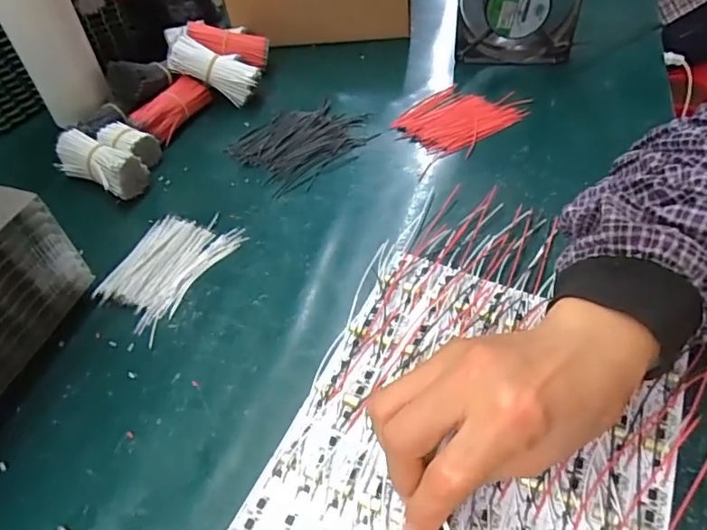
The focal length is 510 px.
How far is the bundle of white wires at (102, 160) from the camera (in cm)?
46.7
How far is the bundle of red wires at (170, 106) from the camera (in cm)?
52.0
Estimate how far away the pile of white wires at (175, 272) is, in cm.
39.6
